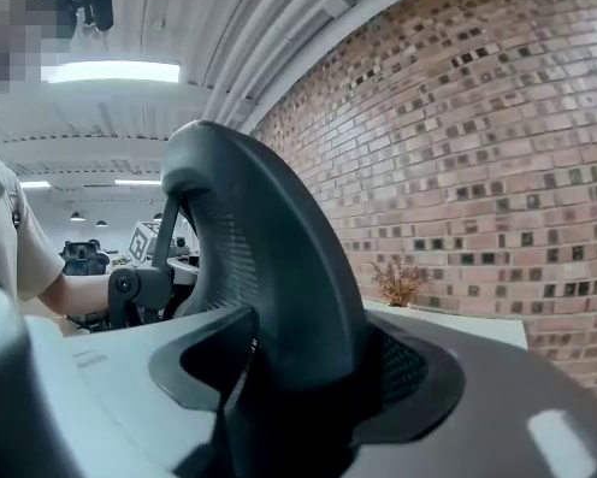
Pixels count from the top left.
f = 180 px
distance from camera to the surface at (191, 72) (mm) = 1390
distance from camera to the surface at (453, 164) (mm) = 519
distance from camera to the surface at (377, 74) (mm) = 671
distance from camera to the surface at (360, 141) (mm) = 830
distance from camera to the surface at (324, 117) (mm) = 1005
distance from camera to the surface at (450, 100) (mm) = 459
